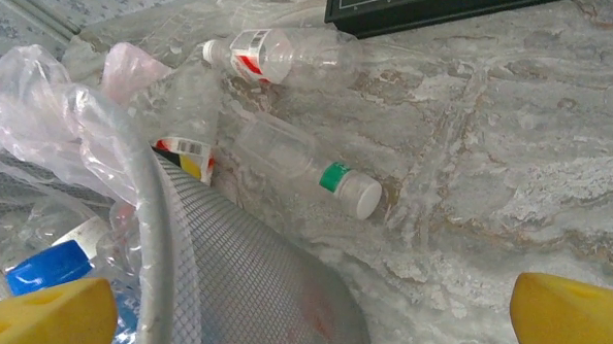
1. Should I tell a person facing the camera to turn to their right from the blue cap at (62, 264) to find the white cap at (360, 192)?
no
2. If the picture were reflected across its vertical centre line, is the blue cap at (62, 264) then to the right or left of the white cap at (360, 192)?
right
